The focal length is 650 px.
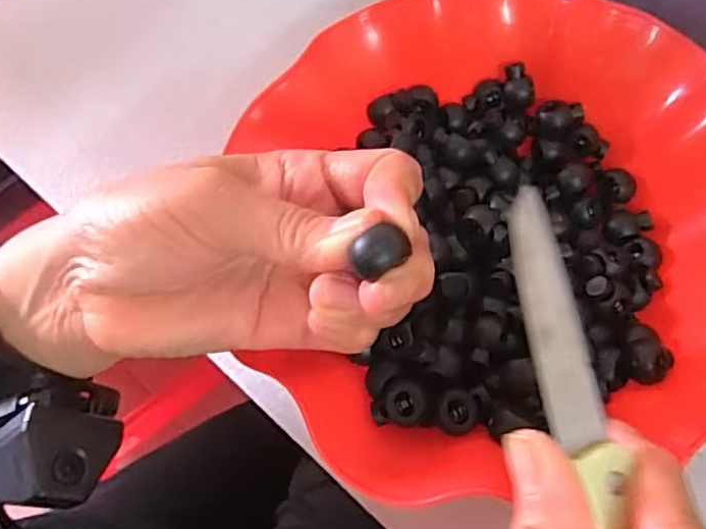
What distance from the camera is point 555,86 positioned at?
31.3 cm

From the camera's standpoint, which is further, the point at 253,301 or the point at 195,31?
the point at 195,31

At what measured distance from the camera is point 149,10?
40.1 centimetres

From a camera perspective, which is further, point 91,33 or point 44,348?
point 91,33

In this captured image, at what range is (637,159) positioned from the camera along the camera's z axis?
303mm

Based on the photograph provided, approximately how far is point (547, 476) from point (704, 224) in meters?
0.160

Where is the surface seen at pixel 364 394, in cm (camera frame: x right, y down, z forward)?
(0.5, 5.1, 25.8)

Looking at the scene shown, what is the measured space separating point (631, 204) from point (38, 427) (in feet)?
0.861

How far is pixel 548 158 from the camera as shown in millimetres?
313

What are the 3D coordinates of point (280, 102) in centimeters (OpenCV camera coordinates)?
(-3.3, -7.3, 29.2)

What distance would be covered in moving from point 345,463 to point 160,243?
0.099m

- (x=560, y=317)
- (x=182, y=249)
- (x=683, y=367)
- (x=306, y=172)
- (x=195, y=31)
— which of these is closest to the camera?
(x=560, y=317)

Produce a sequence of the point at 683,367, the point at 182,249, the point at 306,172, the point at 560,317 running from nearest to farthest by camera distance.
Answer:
the point at 560,317 → the point at 182,249 → the point at 306,172 → the point at 683,367

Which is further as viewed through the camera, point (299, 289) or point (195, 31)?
point (195, 31)

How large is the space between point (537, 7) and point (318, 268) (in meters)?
0.186

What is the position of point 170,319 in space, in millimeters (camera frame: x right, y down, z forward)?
(-60, 18, 221)

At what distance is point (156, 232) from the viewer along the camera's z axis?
0.201 metres

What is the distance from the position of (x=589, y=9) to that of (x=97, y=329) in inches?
9.71

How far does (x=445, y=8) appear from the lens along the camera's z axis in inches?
11.86

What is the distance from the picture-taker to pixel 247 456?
1.806 feet

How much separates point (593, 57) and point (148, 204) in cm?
21.6

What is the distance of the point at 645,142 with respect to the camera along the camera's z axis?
29.8 cm

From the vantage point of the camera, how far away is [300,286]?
0.228m
